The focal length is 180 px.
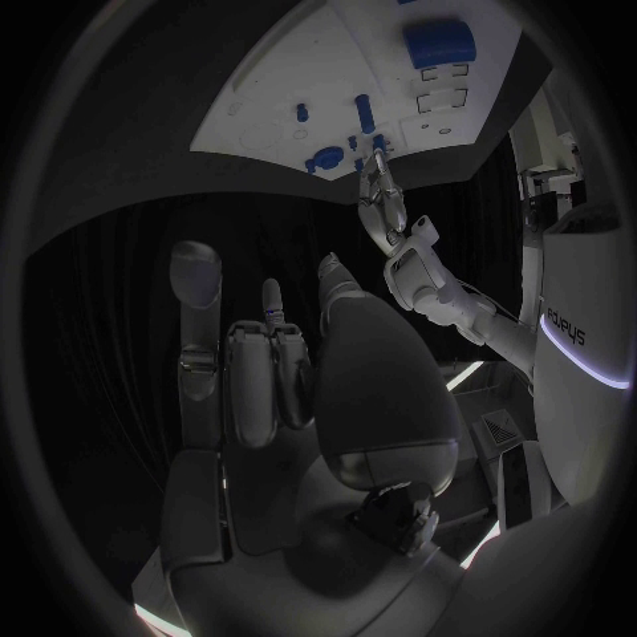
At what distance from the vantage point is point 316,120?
0.642 feet

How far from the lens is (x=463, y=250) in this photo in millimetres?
1076

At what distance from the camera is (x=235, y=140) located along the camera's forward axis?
7.51 inches

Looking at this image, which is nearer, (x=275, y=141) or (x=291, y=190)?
(x=275, y=141)

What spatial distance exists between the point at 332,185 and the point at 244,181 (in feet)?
0.955

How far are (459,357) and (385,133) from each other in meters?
1.569

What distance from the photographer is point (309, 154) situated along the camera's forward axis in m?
0.293

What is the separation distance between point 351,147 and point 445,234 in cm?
125.1

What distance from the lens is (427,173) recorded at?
17.75 inches

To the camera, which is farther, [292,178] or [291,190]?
[291,190]

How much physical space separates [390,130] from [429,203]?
1.144 m

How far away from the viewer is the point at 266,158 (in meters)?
0.268

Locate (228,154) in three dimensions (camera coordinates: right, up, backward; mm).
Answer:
(-140, 214, -225)

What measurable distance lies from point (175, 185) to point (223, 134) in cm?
14.4

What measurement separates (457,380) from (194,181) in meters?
2.308

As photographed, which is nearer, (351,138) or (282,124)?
(282,124)

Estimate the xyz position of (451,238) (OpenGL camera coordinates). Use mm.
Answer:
(1057, 489, -1082)

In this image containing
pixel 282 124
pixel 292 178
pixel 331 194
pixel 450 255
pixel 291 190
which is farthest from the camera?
pixel 450 255

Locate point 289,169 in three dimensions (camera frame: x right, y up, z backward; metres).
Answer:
(-0.055, 0.267, -0.346)

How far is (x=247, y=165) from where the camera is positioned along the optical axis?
0.908 ft

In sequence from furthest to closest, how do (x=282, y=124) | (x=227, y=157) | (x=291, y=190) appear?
(x=291, y=190)
(x=227, y=157)
(x=282, y=124)

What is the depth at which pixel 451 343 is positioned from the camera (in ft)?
3.933

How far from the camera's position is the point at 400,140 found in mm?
256
